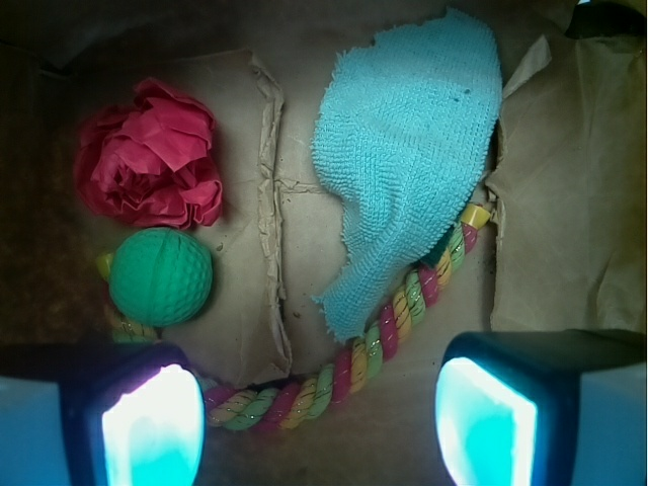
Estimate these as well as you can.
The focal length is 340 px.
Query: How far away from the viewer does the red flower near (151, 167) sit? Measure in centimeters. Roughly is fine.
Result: 11cm
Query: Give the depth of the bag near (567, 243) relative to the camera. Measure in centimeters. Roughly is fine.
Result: 16cm
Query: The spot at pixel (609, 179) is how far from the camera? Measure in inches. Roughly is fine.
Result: 6in
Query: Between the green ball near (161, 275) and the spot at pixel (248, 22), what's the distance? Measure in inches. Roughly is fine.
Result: 5in
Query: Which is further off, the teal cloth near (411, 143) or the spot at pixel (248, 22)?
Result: the spot at pixel (248, 22)
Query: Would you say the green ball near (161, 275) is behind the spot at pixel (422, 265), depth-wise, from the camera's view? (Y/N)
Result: N
